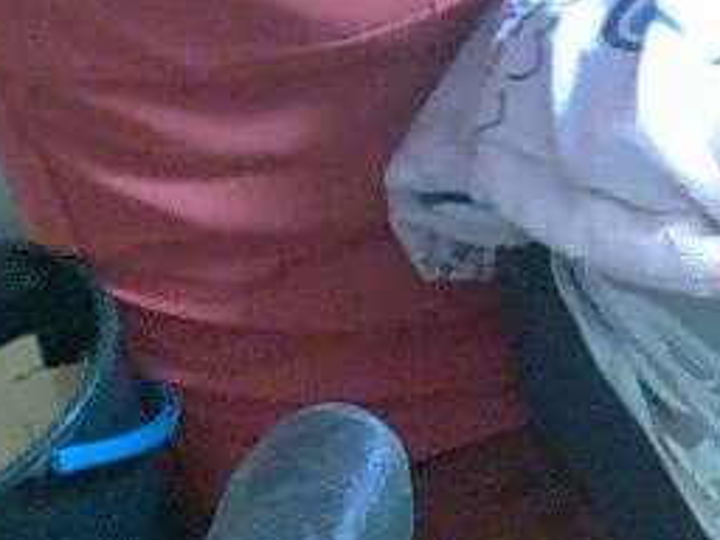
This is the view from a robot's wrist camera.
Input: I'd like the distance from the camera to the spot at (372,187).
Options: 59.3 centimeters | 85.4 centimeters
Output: 85.4 centimeters
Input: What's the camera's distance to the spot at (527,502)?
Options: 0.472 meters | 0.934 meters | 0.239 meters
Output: 0.934 meters
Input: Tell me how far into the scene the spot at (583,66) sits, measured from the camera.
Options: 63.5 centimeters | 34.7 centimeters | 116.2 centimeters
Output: 63.5 centimeters
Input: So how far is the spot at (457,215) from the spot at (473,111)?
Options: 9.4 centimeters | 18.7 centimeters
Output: 9.4 centimeters
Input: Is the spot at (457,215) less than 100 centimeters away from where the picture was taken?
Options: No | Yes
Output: Yes
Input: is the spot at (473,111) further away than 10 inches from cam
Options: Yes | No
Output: Yes
